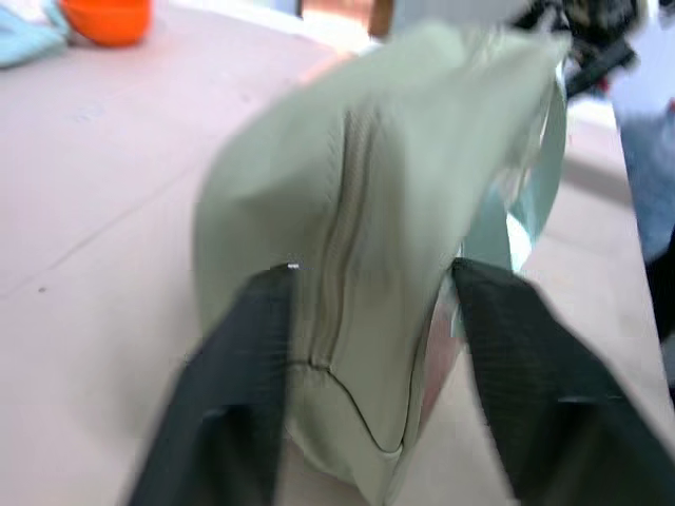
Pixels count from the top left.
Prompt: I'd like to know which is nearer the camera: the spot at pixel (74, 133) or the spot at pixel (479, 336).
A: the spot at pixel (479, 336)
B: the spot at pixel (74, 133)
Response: A

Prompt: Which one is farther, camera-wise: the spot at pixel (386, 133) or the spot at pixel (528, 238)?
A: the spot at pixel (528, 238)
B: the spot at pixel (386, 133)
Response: A

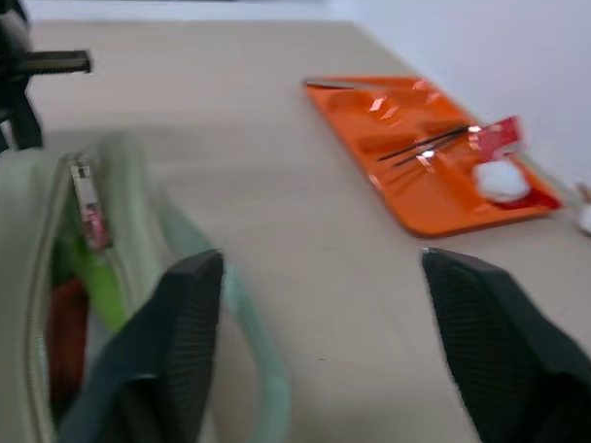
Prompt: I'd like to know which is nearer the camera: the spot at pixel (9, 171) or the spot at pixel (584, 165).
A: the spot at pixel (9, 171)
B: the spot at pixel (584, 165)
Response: A

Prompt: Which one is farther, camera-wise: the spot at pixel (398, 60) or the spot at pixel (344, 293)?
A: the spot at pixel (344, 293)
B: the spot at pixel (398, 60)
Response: B

